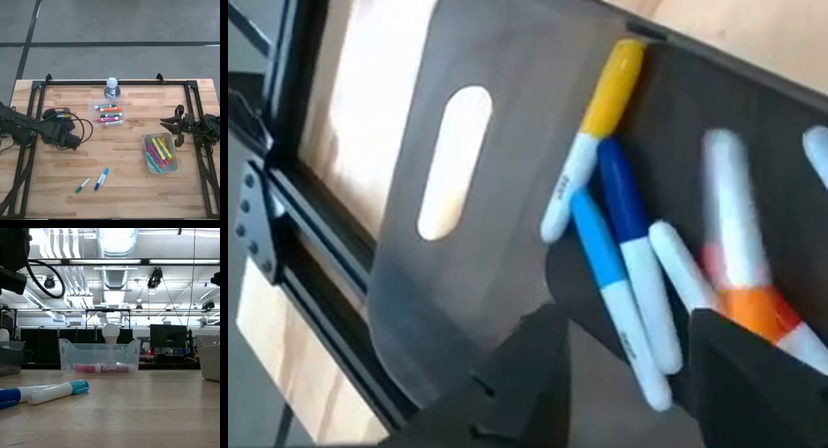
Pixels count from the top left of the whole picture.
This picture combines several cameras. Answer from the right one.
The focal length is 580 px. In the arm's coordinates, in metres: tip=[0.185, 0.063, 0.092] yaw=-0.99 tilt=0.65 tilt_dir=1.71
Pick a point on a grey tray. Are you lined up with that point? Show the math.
Grey tray: pixel (453, 278)
Spot straight below the gripper: (786, 266)
Error right in the picture ≈ -0.171 m
Error up in the picture ≈ -0.020 m
Picture right, in the arm's axes = (cos(yaw), sin(yaw)) = (cos(-0.99), sin(-0.99)) = (0.549, -0.836)
Picture up, in the arm's axes = (-sin(yaw), cos(yaw)) = (0.836, 0.549)
Move = error right * picture right + error up * picture up = -0.171 * (0.549, -0.836) + (-0.020) * (0.836, 0.549) = (-0.111, 0.132) m
Target = tip + move = (0.185, 0.063) + (-0.111, 0.132) = (0.074, 0.195) m
Length of the move = sqrt((-0.111)^2 + 0.132^2) = 0.172 m
Lined up (within 0.02 m)? 0.172 >= 0.02, so no
